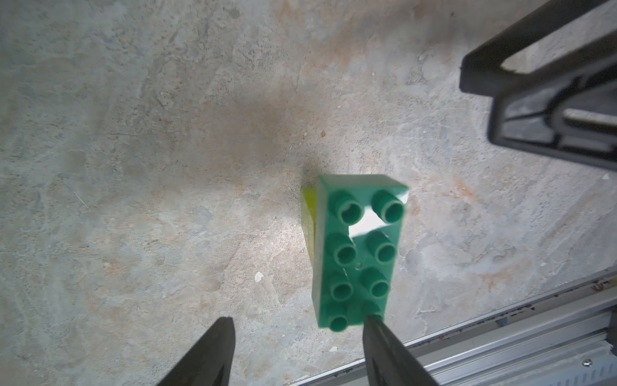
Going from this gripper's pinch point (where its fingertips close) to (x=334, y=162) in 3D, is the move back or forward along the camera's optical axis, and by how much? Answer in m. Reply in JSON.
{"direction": "forward", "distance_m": 0.056}

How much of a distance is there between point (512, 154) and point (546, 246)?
0.340 ft

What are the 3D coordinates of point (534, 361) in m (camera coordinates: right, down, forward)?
(0.271, 0.170, 0.248)

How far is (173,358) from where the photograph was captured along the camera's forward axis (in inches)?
7.53

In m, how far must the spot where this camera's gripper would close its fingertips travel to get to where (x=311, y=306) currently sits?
0.103

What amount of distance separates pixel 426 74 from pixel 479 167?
82 mm

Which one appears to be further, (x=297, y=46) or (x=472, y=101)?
(x=472, y=101)

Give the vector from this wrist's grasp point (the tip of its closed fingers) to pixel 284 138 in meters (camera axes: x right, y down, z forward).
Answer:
(-0.011, -0.090, 0.046)

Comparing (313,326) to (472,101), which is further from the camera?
(313,326)

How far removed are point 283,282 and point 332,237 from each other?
4.39 inches

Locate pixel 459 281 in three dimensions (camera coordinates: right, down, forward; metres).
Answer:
(0.150, 0.069, 0.202)

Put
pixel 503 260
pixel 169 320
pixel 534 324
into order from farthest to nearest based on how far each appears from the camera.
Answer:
pixel 534 324
pixel 503 260
pixel 169 320

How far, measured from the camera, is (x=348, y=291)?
0.086 m

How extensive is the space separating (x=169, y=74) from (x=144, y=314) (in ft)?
0.554

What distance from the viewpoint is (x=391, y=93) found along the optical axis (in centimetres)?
14.0

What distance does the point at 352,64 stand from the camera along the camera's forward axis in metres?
0.131

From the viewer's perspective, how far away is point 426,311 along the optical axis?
0.209m

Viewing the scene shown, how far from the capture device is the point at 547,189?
0.585 feet

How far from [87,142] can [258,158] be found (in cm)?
10.0

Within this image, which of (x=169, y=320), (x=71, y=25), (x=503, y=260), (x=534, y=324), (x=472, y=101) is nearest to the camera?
(x=71, y=25)

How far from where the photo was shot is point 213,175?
0.474ft

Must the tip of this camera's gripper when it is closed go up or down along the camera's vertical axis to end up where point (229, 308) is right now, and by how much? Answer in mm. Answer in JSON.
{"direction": "down", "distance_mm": 33}

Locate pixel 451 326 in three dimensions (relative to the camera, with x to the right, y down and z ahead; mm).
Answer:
(156, 118, 221)

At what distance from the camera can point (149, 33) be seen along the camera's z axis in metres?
0.115

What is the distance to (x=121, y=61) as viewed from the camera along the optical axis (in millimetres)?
118

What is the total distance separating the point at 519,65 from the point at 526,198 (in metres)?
0.099

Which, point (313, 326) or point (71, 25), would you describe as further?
point (313, 326)
